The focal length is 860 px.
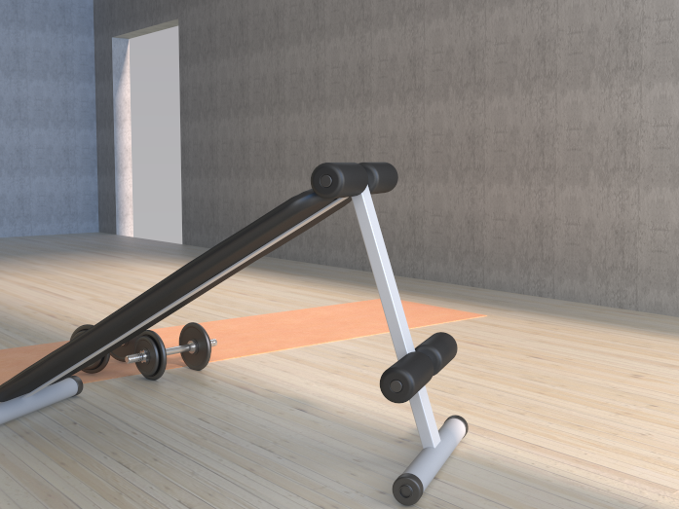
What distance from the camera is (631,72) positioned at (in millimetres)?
4261

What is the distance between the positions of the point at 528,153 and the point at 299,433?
9.36 feet

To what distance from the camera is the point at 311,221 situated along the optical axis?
2.25m

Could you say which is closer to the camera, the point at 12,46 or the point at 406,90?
the point at 406,90

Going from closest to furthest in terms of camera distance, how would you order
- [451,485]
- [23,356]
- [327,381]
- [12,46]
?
[451,485], [327,381], [23,356], [12,46]

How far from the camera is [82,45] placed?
9.11 meters

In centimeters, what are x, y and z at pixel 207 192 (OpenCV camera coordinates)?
(-116, -55, 754)

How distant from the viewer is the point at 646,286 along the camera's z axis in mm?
4291

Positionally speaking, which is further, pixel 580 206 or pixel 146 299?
pixel 580 206

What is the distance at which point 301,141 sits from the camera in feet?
21.0

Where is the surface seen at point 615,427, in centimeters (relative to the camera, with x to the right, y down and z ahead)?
(77, 49, 246)

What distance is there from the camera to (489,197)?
5.03 metres

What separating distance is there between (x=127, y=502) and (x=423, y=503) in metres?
0.65

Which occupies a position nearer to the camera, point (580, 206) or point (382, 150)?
point (580, 206)

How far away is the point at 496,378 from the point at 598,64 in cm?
211

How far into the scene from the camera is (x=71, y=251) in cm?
733

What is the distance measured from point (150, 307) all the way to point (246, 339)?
4.92 ft

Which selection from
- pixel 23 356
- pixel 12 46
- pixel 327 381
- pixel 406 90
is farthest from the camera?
pixel 12 46

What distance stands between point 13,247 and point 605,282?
5.37m

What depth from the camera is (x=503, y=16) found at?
191 inches

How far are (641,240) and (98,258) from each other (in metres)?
4.22

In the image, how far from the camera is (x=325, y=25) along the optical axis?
6.09 m

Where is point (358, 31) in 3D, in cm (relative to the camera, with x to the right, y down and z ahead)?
(13, -152, 582)
